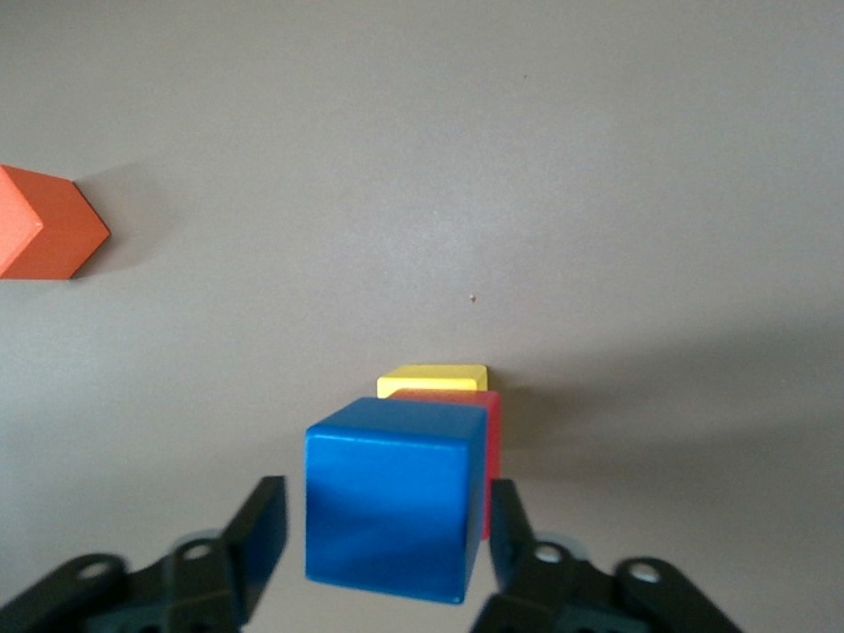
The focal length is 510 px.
Find the gripper displacement, left-right and up-down in the camera view, that aligns it with the blue block located at 393,496.
Move the gripper 0.2 cm to the right and 1.3 cm up.

